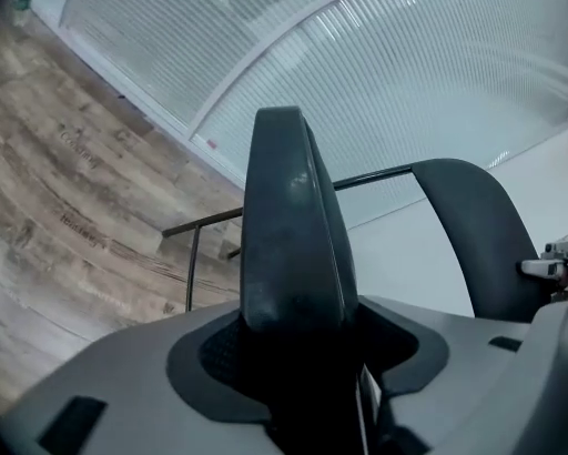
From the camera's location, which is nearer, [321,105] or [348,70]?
[348,70]

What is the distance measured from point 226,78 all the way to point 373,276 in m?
1.306

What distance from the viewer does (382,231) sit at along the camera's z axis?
3.355 ft

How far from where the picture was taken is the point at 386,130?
56.8 centimetres

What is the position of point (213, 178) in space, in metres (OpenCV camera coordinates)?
(-0.345, -0.234, 0.777)

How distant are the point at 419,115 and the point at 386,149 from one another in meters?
0.214

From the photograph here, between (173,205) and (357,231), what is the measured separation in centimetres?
112.9

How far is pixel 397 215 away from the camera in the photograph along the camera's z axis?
965 mm

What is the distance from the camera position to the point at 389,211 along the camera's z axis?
0.971 m

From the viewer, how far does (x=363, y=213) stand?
3.325ft

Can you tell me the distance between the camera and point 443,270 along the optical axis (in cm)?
69.4

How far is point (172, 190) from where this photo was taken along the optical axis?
1.976ft

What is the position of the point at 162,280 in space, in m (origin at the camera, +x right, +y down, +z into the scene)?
(-0.389, 0.168, 0.480)

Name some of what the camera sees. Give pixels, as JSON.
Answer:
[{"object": "seat", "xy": [288, 232]}]

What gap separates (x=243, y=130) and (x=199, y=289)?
651mm

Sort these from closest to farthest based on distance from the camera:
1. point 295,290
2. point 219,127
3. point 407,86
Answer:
1. point 295,290
2. point 407,86
3. point 219,127

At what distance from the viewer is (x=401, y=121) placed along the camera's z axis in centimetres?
52.2

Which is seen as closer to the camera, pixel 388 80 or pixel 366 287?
pixel 388 80
